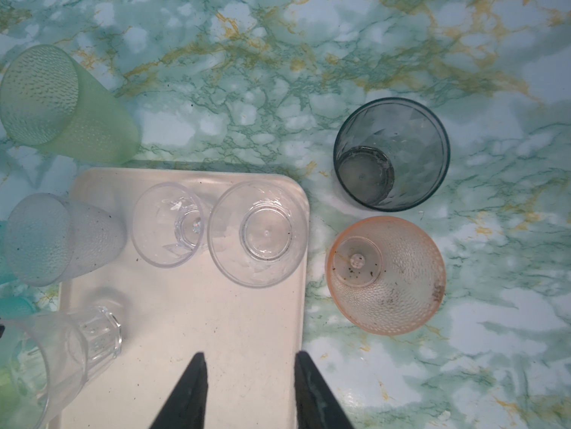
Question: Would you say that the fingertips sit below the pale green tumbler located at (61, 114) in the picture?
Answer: Yes.

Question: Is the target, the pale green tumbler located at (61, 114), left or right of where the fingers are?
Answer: With respect to the fingers, the pale green tumbler located at (61, 114) is located on the left.

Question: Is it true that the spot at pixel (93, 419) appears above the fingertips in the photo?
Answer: No.

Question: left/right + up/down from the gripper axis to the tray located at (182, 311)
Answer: To center the tray located at (182, 311) on the tool axis, the gripper moves 2.7 inches left and 4.6 inches down.

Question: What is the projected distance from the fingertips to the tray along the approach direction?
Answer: Along where the gripper points, the separation between its tips and the tray is 5.5 inches.

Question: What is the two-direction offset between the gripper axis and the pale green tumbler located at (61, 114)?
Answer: Aligning the claw with the pale green tumbler located at (61, 114) in the gripper's frame takes 5.6 inches left and 2.6 inches up.

